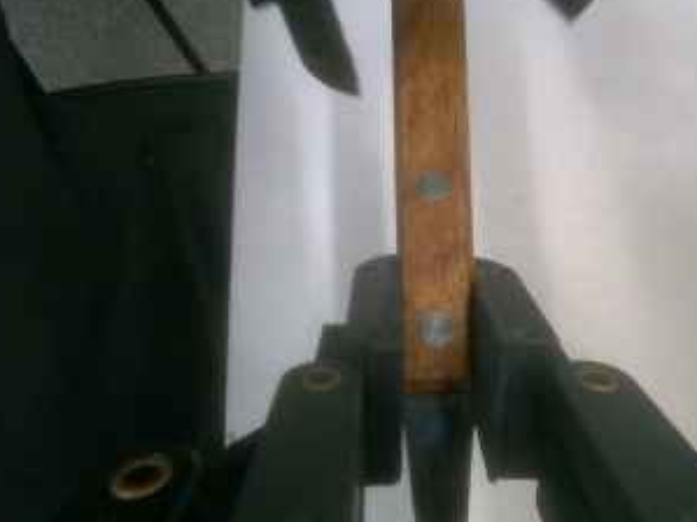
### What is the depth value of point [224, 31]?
1025 millimetres

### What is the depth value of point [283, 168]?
165 millimetres

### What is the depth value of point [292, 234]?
156 millimetres

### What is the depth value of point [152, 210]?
216 millimetres

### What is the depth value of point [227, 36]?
1019 millimetres

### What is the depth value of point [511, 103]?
165 millimetres

